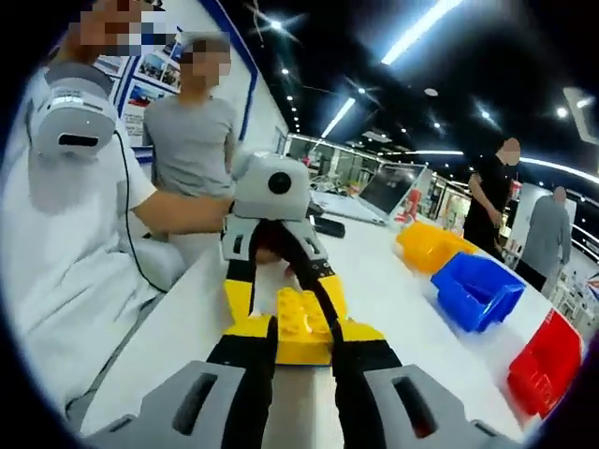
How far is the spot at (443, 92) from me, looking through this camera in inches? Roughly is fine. 77 inches
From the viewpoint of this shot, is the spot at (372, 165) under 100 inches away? no
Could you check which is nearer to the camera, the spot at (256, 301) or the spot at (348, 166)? the spot at (256, 301)
